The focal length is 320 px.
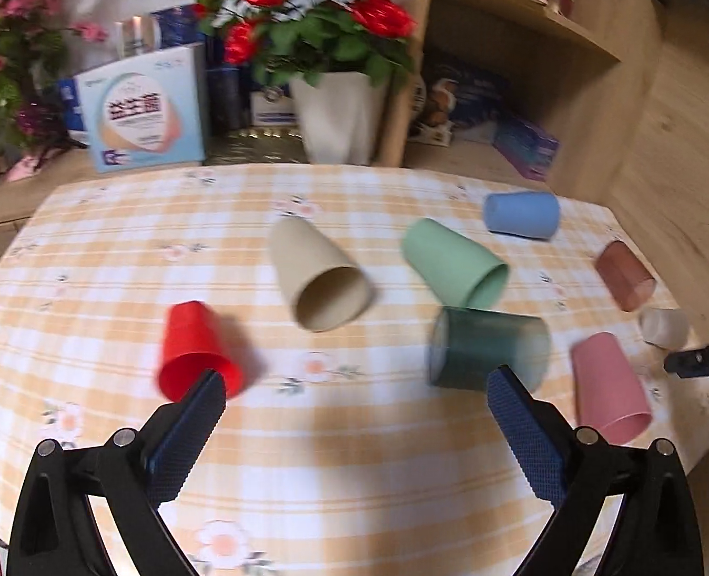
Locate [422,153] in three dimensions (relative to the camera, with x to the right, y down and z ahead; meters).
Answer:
(0.149, -0.293, 0.653)

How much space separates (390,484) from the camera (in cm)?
20.3

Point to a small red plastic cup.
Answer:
[196,350]

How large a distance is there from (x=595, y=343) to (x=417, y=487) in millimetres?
225

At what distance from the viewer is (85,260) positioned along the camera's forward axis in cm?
31.1

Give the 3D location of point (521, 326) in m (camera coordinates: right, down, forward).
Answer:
(0.132, 0.031, 0.232)

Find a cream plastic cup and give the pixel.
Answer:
(320, 276)

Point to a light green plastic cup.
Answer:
[454, 263]

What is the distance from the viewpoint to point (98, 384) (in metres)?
0.215

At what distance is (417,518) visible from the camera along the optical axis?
0.185 m

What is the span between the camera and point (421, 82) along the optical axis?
1.907ft

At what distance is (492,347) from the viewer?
8.80 inches

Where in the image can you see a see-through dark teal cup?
(488,353)

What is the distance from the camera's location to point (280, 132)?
0.658m

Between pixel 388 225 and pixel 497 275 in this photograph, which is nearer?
pixel 497 275

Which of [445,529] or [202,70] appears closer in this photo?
[445,529]

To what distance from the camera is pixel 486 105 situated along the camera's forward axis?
2.248 ft

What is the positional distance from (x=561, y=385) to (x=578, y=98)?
61.6cm

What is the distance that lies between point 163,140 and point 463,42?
0.736 m

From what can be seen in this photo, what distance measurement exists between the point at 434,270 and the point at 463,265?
0.107 feet

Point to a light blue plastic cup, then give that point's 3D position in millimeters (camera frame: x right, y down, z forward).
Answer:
[523, 214], at (232, -99, 396)

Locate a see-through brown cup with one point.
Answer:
(625, 276)
